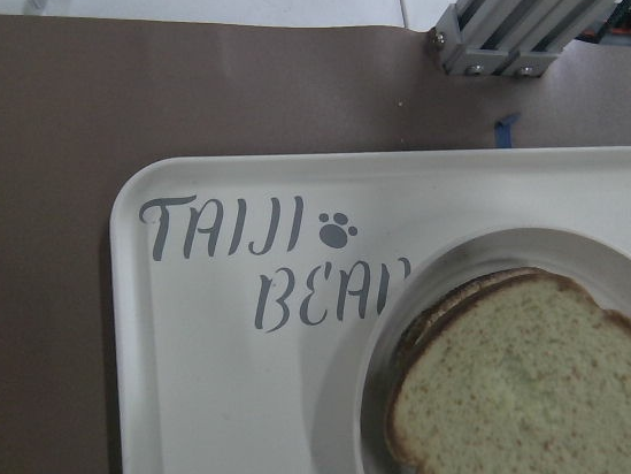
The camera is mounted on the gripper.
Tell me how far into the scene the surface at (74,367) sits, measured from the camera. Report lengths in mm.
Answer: approximately 230 mm
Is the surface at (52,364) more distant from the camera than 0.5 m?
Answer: nope
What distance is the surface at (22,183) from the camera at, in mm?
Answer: approximately 246 mm
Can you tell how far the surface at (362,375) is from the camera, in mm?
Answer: approximately 245 mm
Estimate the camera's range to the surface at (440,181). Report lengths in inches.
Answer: approximately 11.7 in
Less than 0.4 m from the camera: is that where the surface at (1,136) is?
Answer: yep
